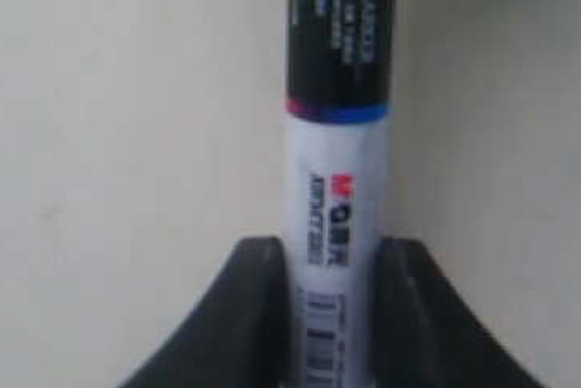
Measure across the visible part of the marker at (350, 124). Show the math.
Physical span ~ 1.3 cm
Opposite edges: (287, 122), (386, 126)
Apparent span = sqrt((386 - 287)**2 + (126 - 122)**2) = 99 px
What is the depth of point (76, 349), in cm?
14.9
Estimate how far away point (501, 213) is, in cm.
12.9
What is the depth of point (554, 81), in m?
0.124
